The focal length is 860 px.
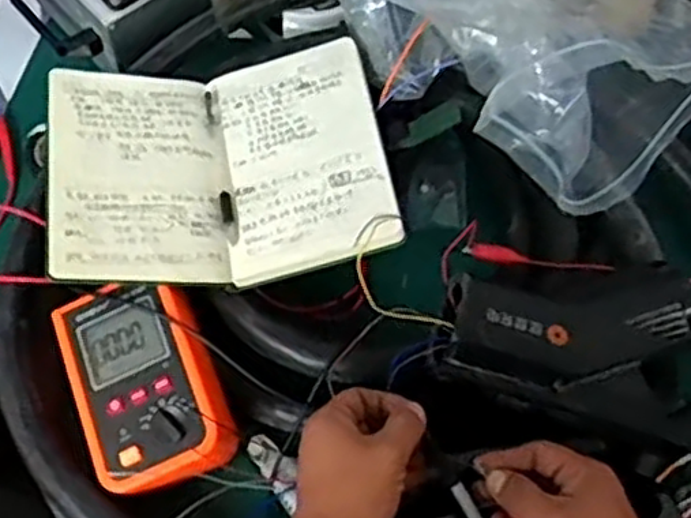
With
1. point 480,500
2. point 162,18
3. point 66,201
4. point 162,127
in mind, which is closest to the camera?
point 480,500

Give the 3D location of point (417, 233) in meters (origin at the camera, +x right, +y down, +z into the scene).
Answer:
(0.066, -0.024, 0.801)

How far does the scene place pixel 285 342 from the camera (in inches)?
26.93

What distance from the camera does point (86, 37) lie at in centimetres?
82.2

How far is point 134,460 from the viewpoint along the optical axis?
631 mm

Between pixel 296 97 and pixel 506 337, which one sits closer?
pixel 506 337

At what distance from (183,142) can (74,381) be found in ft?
0.73

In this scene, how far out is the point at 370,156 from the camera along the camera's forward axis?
70.9 centimetres

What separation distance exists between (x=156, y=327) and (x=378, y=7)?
1.134 ft

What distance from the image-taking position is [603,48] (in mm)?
580

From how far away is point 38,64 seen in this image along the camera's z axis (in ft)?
2.79

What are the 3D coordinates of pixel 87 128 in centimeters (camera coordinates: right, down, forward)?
(-21.9, -11.0, 71.4)

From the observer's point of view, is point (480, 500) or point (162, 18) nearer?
point (480, 500)

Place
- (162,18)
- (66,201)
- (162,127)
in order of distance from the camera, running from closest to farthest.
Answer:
(66,201), (162,127), (162,18)

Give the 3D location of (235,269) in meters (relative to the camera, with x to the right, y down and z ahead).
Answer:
(-0.089, 0.008, 0.691)

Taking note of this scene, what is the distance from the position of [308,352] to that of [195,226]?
0.453 feet

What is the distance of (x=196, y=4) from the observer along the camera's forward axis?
2.811 feet

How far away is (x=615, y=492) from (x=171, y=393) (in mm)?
313

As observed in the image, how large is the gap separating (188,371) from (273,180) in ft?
0.58

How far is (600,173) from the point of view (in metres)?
0.77

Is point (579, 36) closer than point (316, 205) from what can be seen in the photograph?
Yes

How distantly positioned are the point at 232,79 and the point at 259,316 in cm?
23.2

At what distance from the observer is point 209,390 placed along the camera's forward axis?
2.112ft
